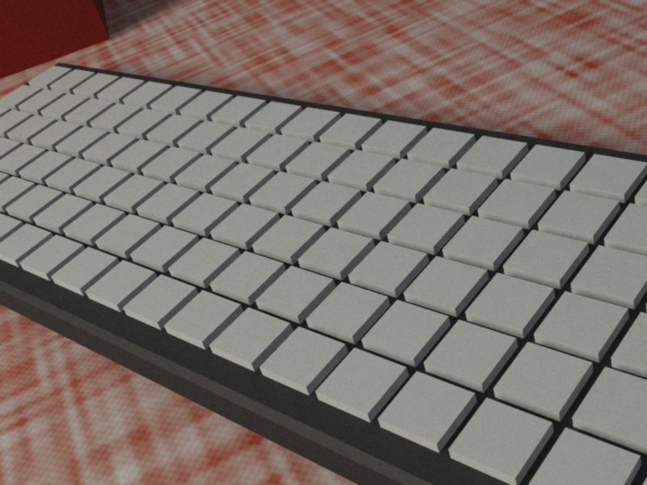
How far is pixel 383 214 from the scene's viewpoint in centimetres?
25.8

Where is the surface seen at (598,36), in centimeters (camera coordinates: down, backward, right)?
(-8.2, -34.6, 11.0)

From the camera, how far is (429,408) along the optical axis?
0.639 ft

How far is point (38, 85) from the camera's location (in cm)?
41.9

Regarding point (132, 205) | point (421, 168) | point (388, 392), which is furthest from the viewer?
point (132, 205)

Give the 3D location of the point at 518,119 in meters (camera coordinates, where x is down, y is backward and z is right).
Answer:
(-0.045, -0.313, 0.070)

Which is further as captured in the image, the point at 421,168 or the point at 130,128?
the point at 130,128

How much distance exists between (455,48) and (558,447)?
0.753 feet

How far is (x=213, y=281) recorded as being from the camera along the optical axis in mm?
254

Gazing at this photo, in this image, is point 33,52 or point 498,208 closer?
point 498,208

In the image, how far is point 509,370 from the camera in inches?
7.77

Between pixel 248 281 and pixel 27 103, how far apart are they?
206 millimetres

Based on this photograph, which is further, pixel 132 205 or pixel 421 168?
pixel 132 205

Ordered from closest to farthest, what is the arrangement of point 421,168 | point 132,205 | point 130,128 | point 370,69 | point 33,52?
1. point 421,168
2. point 132,205
3. point 130,128
4. point 370,69
5. point 33,52

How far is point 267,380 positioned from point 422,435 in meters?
0.05

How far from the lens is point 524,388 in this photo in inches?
7.57

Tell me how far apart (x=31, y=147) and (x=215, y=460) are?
0.19 m

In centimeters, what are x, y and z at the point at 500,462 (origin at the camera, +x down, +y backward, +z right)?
(4.5, -17.8, 3.6)

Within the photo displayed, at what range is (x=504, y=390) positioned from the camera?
19.3 centimetres

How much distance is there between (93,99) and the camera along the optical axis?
15.13 inches

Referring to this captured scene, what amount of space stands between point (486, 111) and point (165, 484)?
0.18m

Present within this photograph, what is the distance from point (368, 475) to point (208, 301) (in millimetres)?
76

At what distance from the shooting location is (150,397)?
247 mm
